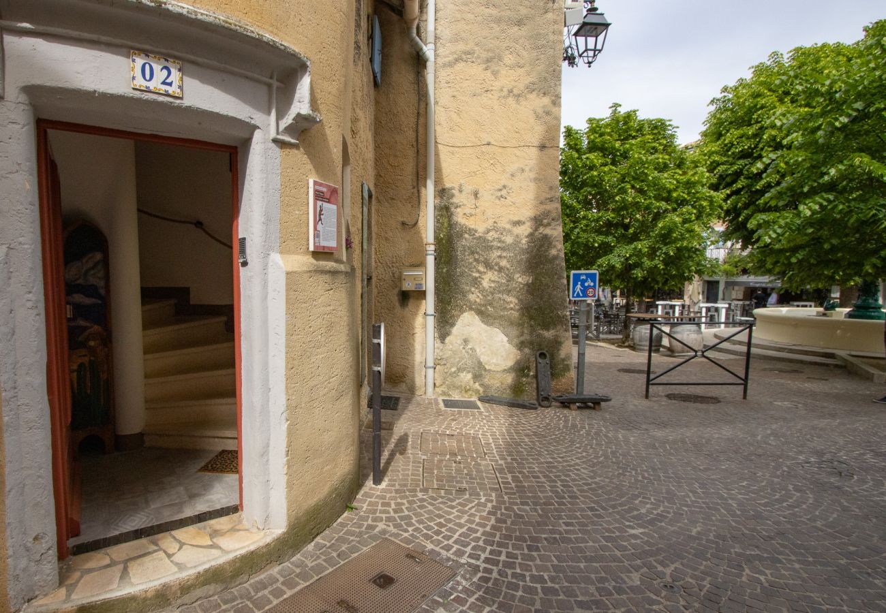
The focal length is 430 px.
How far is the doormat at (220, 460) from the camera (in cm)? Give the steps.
Edge pixels: (199, 469), (238, 470)
Actual span ≈ 36.5 cm
Apparent span = √((238 - 199)² + (470 - 469)²) = 39 px
Distance from the camera = focal length × actual span / apparent span = 430 × 36.5 / 39 = 402.4 cm
